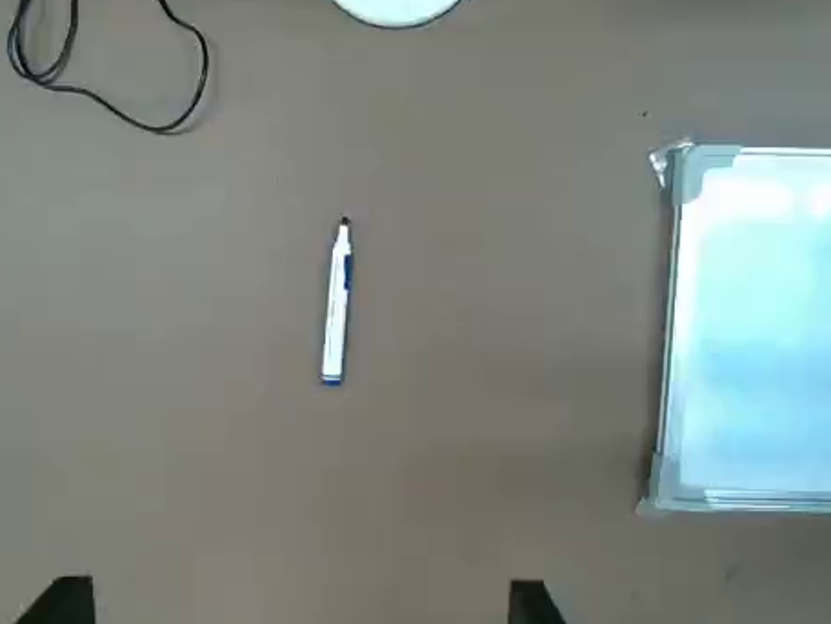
<question>What's the remaining forward stroke to the white marker in cm?</question>
<answer>About 43.4 cm along the axis.</answer>
<question>The white marker is the target. How far do I shift sideways and vertically to align in cm?</question>
<answer>Roughly 0.0 cm right and 8.5 cm up.</answer>
